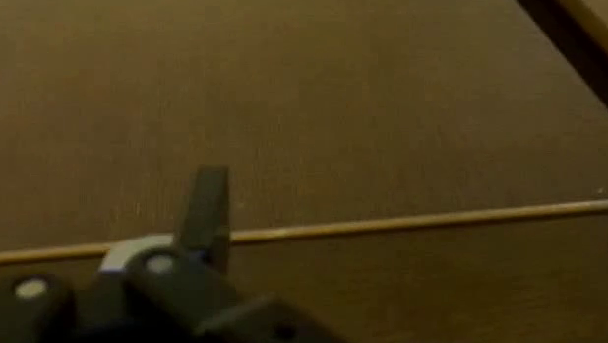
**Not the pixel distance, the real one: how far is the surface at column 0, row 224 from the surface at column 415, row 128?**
Approximately 216 millimeters.

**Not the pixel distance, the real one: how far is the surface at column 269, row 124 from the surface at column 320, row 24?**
Approximately 131 millimeters.

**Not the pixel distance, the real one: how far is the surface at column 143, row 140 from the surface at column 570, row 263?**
Approximately 223 millimeters.

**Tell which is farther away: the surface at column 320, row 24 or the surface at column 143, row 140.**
The surface at column 320, row 24.

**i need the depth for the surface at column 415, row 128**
Approximately 393 millimeters.

